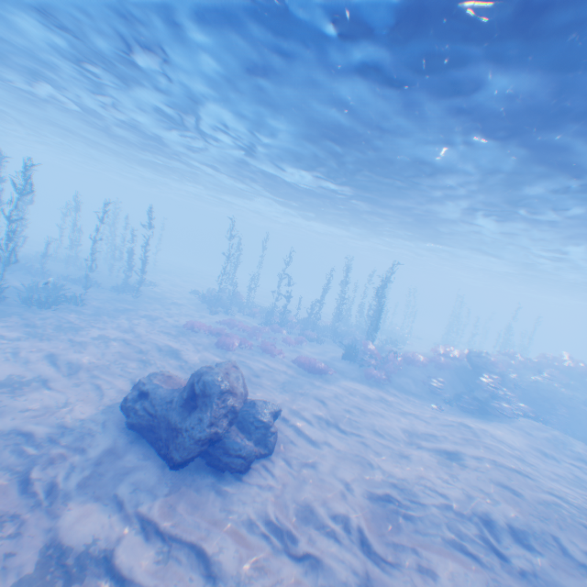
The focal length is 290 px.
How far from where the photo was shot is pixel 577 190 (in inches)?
511

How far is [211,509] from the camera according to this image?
7328mm

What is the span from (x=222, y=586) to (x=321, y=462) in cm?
501

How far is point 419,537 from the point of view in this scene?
7.65 meters

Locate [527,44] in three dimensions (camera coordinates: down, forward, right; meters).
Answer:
(-5.74, 6.77, 5.41)

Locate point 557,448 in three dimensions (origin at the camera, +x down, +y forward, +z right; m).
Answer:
(7.47, 14.19, 12.75)

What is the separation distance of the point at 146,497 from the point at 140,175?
48570 millimetres

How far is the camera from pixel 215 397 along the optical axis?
9.13 meters

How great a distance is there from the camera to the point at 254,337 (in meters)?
22.6

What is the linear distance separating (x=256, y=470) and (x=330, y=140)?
1457 centimetres

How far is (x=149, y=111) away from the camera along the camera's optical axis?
56.8 ft

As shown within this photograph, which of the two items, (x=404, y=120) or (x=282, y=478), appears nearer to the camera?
(x=282, y=478)

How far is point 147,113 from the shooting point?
58.2 feet

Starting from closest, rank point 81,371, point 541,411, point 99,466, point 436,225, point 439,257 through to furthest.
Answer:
point 99,466 < point 81,371 < point 541,411 < point 436,225 < point 439,257

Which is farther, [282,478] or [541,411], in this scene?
[541,411]

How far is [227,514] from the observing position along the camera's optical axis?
730cm

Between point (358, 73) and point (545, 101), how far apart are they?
540 centimetres

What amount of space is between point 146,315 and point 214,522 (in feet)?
55.2

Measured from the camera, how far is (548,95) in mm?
8109

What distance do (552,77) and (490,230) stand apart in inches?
714

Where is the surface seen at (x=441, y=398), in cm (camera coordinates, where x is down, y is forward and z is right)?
(682, 1906, 962)

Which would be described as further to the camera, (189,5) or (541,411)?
(541,411)

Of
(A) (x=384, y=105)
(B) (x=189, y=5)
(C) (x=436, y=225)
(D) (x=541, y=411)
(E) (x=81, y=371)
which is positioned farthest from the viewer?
(C) (x=436, y=225)
